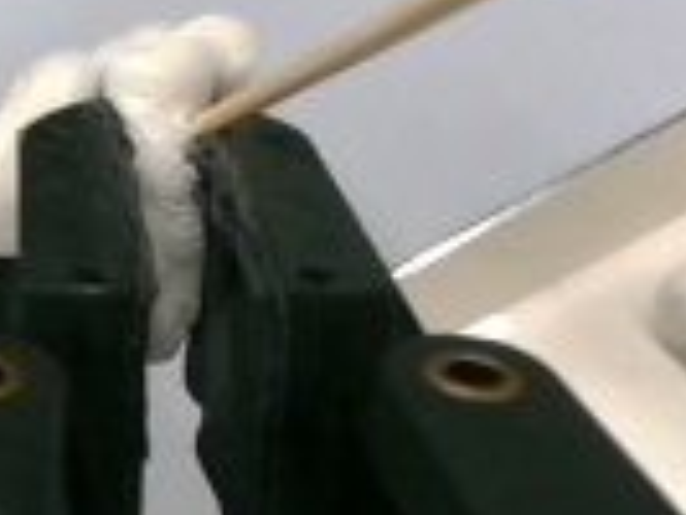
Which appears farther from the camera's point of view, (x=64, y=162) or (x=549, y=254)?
(x=549, y=254)

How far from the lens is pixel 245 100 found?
12.1cm

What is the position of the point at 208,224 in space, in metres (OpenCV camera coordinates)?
(-0.012, -0.003, 0.100)

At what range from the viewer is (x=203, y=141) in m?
0.12

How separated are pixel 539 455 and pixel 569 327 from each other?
157 millimetres

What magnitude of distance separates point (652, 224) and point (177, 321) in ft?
0.49

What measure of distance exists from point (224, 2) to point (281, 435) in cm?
24.4

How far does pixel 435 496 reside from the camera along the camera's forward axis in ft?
0.22

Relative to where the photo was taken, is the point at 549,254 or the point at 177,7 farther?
the point at 177,7

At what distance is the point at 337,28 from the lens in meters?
0.29

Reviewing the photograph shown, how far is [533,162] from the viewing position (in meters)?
0.25

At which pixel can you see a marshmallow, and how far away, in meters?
[126, 100], 0.121 meters

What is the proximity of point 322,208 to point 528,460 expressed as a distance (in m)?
0.03

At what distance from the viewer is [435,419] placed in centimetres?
7.1

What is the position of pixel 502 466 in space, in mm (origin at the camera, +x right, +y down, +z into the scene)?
(8, 11, 68)

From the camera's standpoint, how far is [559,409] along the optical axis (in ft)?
0.24

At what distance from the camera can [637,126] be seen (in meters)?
0.25
